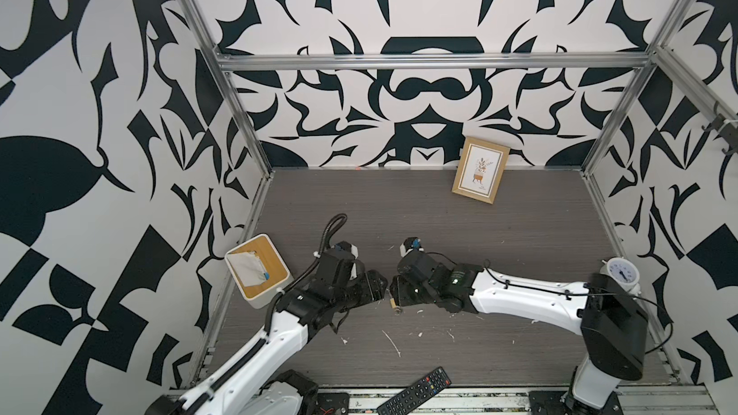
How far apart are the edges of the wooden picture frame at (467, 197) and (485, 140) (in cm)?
19.5
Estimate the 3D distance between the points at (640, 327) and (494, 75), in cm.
77.2
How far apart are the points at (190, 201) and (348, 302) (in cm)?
51.5
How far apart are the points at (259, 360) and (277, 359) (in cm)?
3.8
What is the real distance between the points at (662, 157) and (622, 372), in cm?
68.7
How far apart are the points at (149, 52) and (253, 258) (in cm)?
53.7
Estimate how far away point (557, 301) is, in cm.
49.3
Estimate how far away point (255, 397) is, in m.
0.574
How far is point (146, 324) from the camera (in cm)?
71.7
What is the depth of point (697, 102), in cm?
78.1
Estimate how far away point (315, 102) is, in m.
1.077
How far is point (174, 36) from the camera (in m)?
0.810
